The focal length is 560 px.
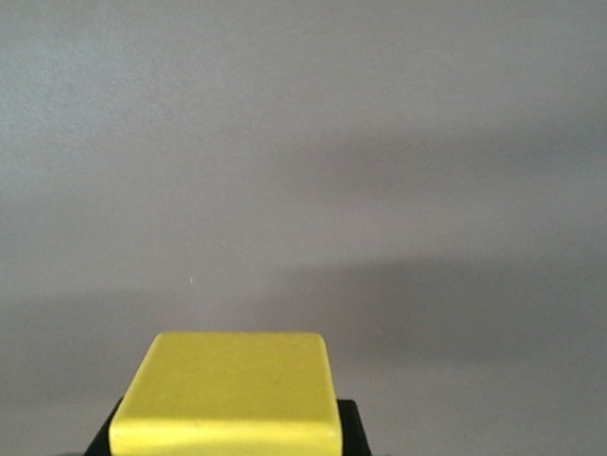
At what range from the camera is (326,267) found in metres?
0.28

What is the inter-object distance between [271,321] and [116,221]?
0.09m

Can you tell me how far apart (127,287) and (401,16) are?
18.9 cm

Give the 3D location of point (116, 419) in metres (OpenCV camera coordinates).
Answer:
(-0.045, 0.046, 0.132)

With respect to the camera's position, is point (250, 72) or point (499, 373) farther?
point (499, 373)

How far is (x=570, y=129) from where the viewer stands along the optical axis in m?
0.27

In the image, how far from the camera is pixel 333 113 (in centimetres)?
26.8

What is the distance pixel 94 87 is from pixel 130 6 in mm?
42

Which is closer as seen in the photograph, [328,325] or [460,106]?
[460,106]

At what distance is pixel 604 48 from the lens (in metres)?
0.26

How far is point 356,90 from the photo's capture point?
266mm

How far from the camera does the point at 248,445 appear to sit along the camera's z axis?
0.13 meters

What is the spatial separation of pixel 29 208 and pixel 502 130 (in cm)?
23.7

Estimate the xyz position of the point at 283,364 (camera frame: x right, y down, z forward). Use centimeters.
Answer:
(-0.6, 3.9, 15.8)

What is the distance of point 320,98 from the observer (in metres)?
0.27

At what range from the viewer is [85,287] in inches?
11.20

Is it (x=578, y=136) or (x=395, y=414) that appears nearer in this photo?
(x=578, y=136)

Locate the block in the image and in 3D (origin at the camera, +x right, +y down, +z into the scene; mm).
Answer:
[229,450], at (-17, 52, 130)
